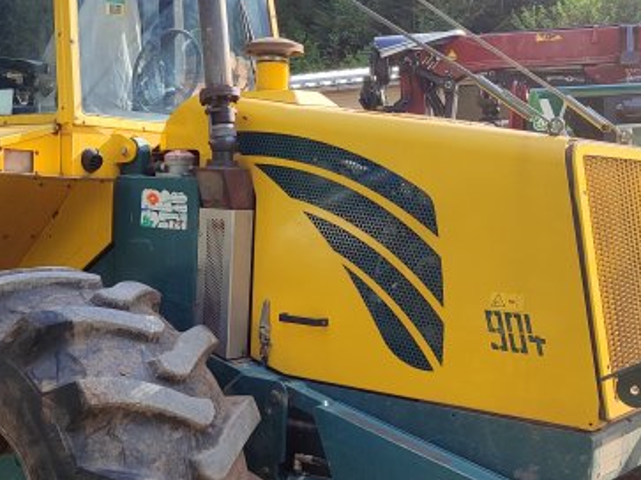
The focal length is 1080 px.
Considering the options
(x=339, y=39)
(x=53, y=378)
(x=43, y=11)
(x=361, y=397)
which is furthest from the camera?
(x=339, y=39)

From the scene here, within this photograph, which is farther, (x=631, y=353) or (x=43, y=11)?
(x=43, y=11)

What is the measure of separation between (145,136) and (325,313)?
1.15 meters

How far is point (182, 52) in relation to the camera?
14.6ft

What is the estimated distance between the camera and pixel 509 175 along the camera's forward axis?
10.6ft

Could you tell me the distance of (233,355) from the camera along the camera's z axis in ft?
12.0

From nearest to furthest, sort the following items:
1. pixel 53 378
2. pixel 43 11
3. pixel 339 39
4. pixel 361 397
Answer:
pixel 53 378 → pixel 361 397 → pixel 43 11 → pixel 339 39

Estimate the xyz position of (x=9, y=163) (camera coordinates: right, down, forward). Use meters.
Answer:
(-1.12, -0.28, 3.80)

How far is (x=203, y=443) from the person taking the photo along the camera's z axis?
9.73 ft

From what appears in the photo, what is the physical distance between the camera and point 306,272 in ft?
11.7

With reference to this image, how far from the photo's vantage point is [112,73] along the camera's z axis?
4.17m

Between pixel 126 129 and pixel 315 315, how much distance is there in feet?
3.80

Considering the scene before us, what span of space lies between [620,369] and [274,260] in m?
1.12

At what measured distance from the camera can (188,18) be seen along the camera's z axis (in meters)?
4.51

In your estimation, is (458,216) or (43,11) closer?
(458,216)

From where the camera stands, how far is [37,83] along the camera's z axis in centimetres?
410

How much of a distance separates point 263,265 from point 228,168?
13.7 inches

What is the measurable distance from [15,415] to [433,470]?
123cm

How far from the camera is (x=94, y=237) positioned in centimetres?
410

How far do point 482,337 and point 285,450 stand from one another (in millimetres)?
771

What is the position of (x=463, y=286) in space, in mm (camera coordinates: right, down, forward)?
(418, 141, 3301)

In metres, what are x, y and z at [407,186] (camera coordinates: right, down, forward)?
(0.26, -0.16, 3.39)

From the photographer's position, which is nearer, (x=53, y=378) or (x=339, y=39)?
(x=53, y=378)
